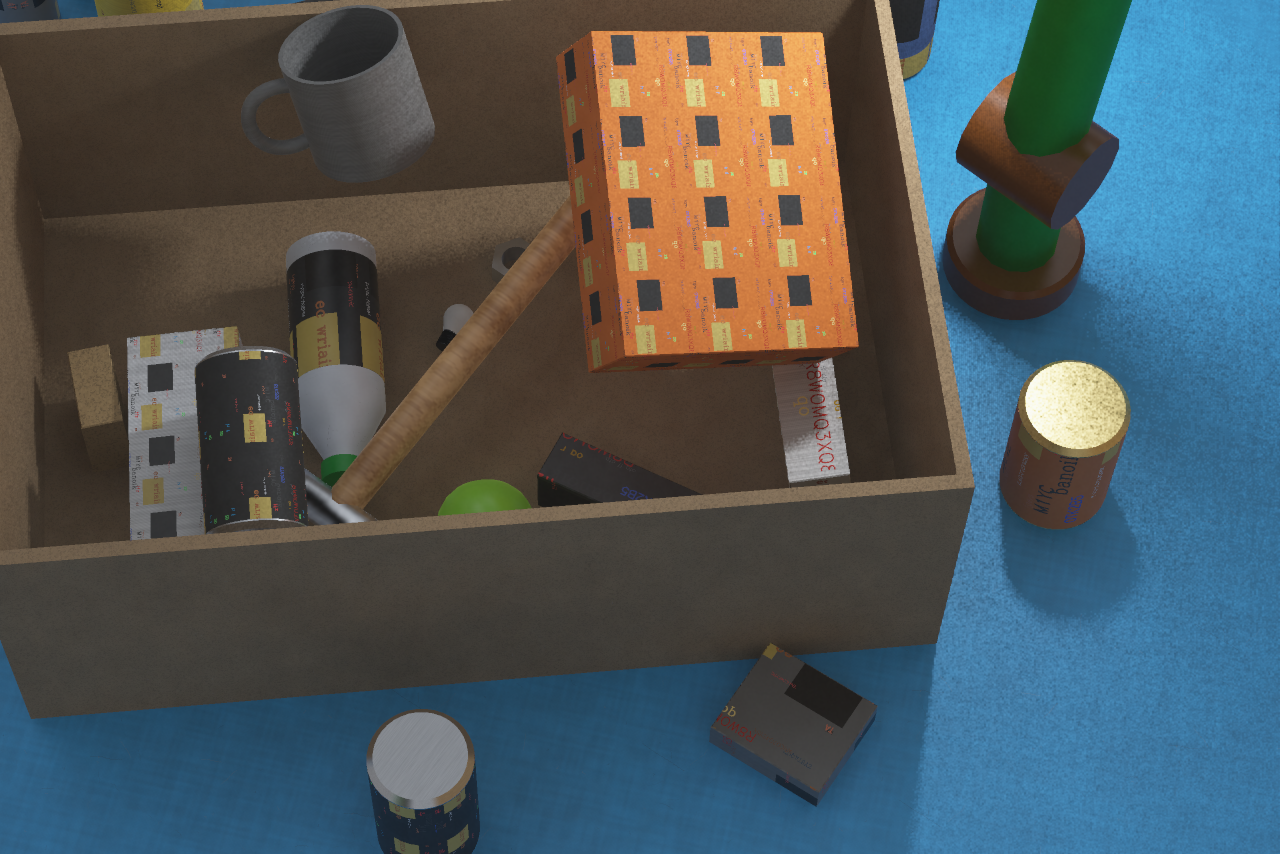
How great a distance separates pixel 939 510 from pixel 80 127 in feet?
2.18

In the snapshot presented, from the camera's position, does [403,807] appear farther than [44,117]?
No

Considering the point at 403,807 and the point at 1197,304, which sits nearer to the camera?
the point at 403,807

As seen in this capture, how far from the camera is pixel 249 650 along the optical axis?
1894 mm

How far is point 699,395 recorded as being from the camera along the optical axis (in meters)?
2.08

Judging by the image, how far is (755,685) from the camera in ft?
6.38

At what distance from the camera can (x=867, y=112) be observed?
80.63 inches

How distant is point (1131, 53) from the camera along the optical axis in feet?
7.33

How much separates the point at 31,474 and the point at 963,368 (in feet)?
2.12

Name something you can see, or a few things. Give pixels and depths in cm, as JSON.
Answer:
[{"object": "box", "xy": [100, 407], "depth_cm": 199.1}, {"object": "can", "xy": [1064, 444], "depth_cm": 194.0}]

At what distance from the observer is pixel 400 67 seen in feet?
6.31

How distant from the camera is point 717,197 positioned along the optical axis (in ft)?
6.22

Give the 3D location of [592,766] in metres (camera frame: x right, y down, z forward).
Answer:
(-0.031, 0.221, 1.941)

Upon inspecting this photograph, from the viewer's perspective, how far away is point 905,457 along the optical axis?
6.557 feet

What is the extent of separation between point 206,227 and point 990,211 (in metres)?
0.56

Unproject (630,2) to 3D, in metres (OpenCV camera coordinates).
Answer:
(-0.006, -0.283, 1.987)

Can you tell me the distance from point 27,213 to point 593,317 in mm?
430

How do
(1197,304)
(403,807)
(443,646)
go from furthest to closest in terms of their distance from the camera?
(1197,304) > (443,646) > (403,807)
